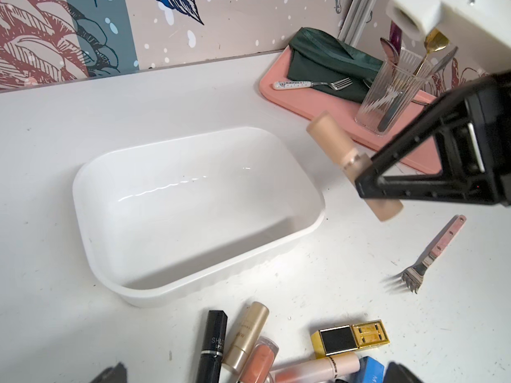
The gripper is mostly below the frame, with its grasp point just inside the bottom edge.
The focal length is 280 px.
Left or right: where is the white storage box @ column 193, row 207 relative to the jaws?
Answer: Left, judging by the image.
How far must I push the gripper forward so the fingertips line up with the white storage box?
Answer: About 259 millimetres along the axis.
